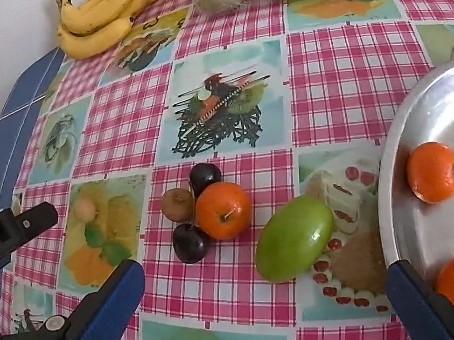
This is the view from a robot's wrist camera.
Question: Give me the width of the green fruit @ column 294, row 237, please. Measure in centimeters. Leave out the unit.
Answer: 3.5

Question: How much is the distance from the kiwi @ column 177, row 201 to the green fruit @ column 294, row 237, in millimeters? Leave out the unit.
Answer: 89

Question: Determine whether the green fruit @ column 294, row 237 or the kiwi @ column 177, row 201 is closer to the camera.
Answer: green fruit

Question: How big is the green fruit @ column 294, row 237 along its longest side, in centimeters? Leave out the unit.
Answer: 5.6

